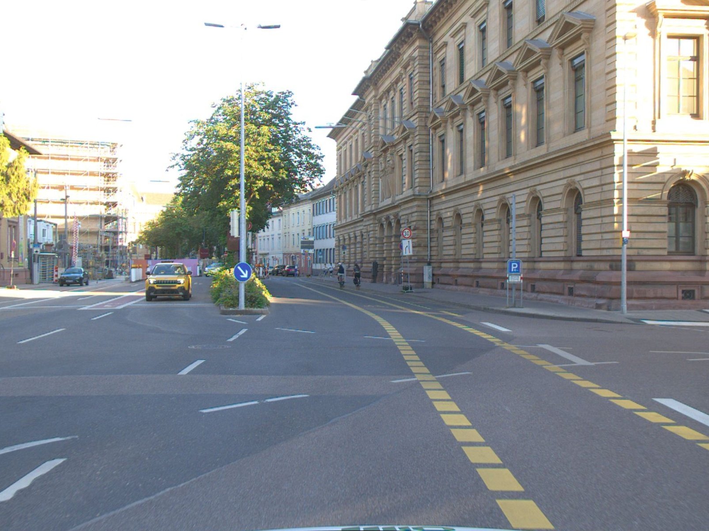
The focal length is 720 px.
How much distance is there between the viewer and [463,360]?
11.9 m

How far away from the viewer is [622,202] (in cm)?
2382

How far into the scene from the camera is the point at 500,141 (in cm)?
3487

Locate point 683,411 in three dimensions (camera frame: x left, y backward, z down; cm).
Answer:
(-358, -776, 152)

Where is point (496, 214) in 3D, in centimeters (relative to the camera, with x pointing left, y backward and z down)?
(-698, -3506, -239)

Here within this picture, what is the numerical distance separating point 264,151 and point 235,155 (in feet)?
8.38

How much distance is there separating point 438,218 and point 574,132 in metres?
17.2

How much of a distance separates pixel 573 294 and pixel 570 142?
5.64m

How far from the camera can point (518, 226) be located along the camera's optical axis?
32.4 metres

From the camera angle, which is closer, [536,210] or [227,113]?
[536,210]

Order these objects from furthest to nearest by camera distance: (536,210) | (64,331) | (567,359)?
(536,210), (64,331), (567,359)

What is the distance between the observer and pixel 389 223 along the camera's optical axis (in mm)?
55563

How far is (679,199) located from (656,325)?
271 inches

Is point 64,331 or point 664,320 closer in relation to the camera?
point 64,331

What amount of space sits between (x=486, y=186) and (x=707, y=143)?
13.1m

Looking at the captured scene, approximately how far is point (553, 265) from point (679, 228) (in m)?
5.20

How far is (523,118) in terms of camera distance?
106 feet

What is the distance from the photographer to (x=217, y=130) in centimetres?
3355

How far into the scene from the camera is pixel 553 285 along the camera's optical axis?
28622 mm

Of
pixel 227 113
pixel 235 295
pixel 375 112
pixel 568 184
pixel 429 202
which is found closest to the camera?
pixel 235 295

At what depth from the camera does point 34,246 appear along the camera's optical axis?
57.5 metres

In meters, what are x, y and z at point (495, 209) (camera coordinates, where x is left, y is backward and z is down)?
(-6.96, -35.26, -2.63)

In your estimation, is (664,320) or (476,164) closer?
(664,320)
